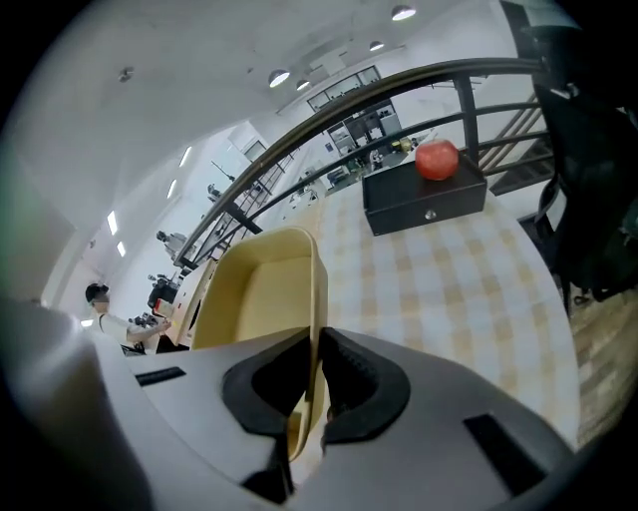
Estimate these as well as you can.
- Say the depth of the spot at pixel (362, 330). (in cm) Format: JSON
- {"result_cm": 23.7}
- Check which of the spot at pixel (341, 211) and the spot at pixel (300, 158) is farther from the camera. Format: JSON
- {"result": "spot at pixel (300, 158)"}
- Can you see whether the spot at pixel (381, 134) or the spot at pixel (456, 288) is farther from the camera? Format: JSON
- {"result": "spot at pixel (381, 134)"}
